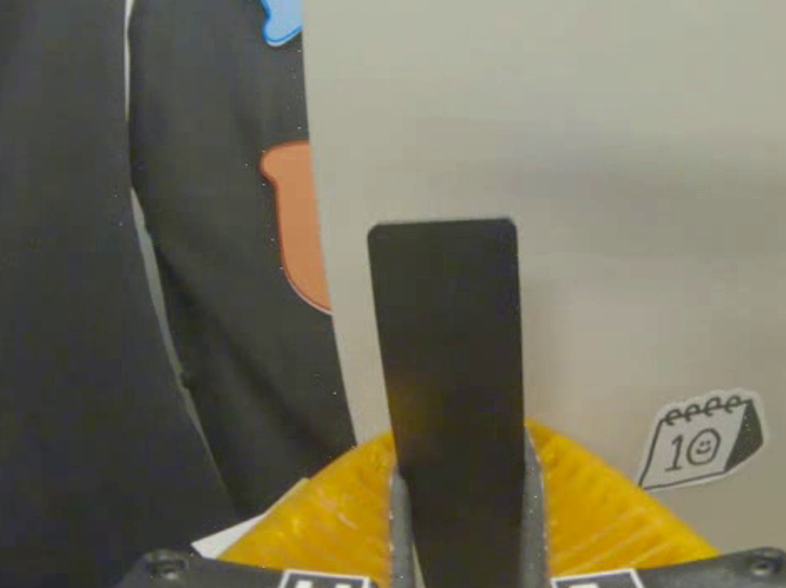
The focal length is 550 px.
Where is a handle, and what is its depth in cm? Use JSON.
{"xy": [445, 396], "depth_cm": 12.1}
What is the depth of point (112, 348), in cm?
76.6
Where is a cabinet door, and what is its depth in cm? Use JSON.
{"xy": [711, 162], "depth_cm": 15.7}
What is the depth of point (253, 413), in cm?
84.4
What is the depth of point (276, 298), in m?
0.810
